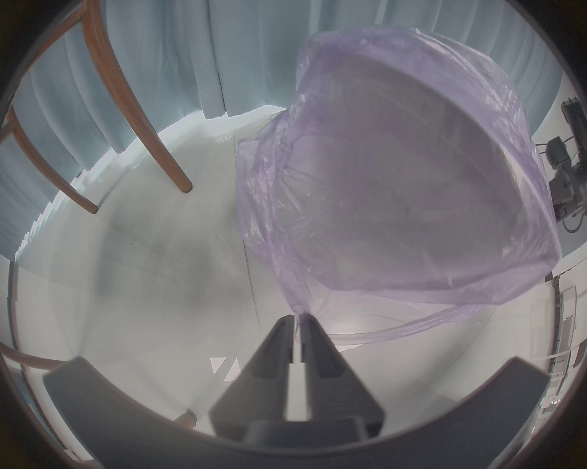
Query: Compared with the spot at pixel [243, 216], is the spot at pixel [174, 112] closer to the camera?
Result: no
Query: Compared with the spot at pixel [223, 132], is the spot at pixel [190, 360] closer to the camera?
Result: yes
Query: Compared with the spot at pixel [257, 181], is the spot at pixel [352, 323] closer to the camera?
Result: yes
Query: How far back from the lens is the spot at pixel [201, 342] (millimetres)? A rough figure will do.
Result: approx. 188 millimetres
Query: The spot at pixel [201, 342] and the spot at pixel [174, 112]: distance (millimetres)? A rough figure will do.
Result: approx. 588 millimetres
